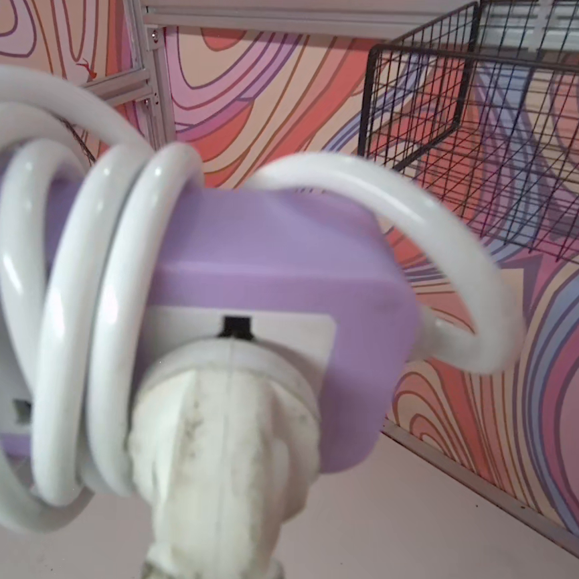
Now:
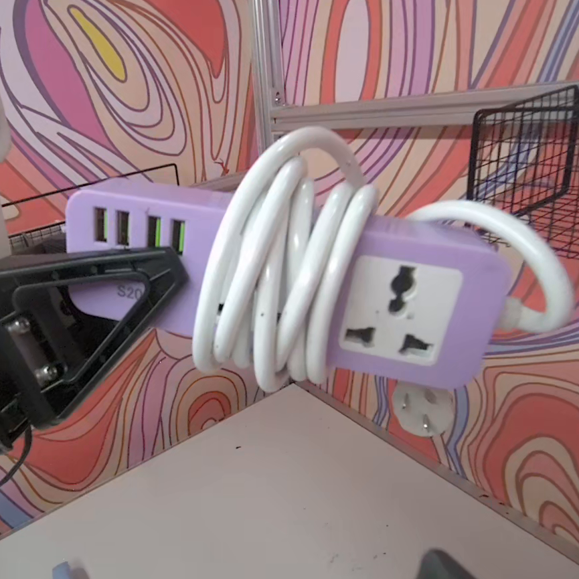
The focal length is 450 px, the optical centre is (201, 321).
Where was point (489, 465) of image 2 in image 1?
hidden
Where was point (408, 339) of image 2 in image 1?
moved
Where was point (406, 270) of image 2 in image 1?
moved
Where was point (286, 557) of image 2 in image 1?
hidden
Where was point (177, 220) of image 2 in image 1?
moved
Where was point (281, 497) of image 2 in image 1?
hidden
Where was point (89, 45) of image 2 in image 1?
out of view
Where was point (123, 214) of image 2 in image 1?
moved
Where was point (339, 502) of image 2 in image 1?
hidden
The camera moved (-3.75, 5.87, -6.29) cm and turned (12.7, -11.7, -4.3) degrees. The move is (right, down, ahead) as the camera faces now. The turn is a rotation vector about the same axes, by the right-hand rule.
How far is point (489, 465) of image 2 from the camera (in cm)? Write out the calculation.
Match in image 1: hidden, so can't triangulate
Depth ≈ 60.8 cm
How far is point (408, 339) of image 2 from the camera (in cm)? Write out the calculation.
Match in image 1: it moved, so can't triangulate
Depth ≈ 16.2 cm
